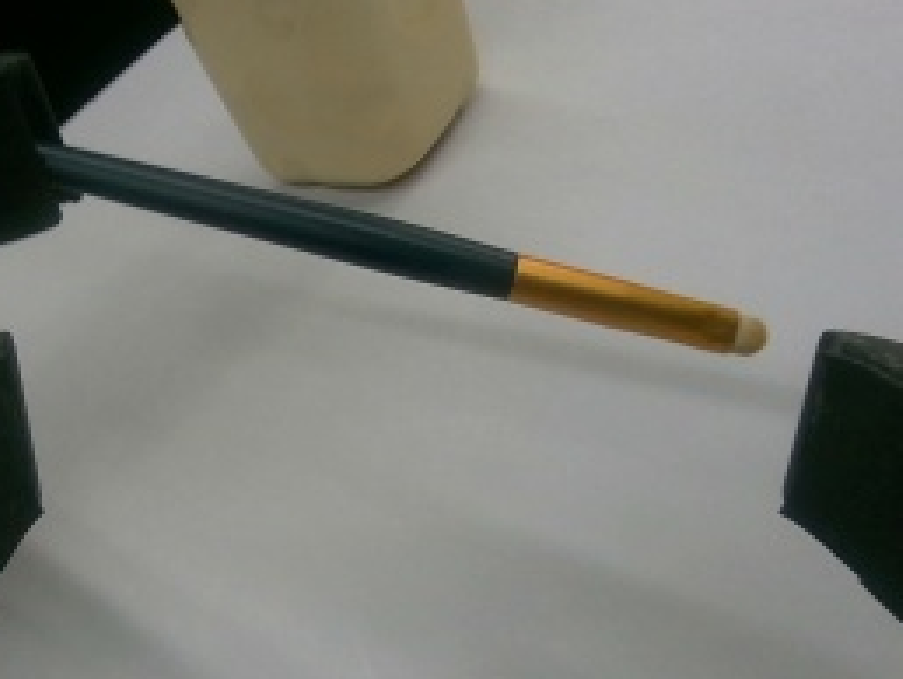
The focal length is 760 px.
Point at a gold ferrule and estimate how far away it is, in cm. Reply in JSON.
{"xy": [582, 295], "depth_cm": 11.7}
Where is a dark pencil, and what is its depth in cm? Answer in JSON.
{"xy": [386, 246], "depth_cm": 12.0}
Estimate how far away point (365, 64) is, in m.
0.26
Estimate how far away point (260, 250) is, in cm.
30.9
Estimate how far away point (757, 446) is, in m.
0.18
